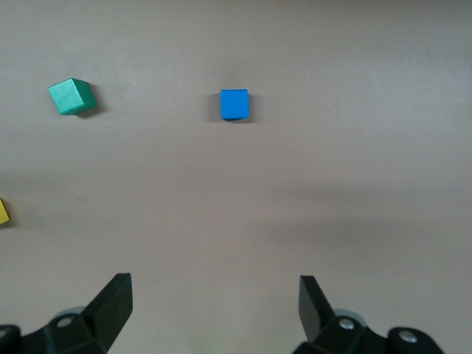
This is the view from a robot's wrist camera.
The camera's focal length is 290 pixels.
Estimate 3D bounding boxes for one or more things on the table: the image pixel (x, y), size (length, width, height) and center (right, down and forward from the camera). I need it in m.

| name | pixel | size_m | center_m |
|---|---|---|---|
| green cube | [71, 96] | [0.057, 0.057, 0.050] | [-0.288, -0.142, 0.517] |

